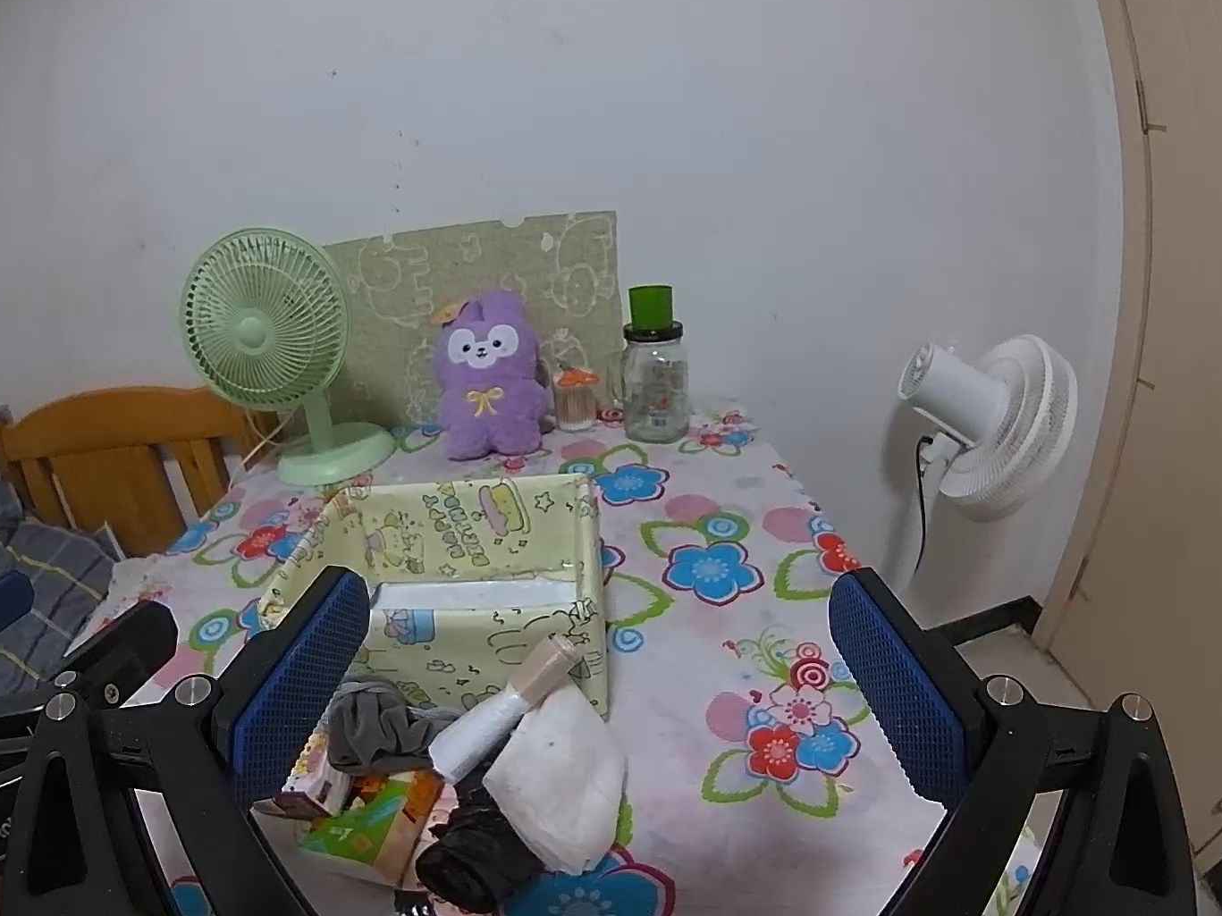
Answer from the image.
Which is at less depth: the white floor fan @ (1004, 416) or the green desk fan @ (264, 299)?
the green desk fan

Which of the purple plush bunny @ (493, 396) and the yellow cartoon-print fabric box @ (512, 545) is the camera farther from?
the purple plush bunny

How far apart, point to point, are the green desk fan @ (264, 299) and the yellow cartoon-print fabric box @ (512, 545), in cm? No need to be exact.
38 centimeters

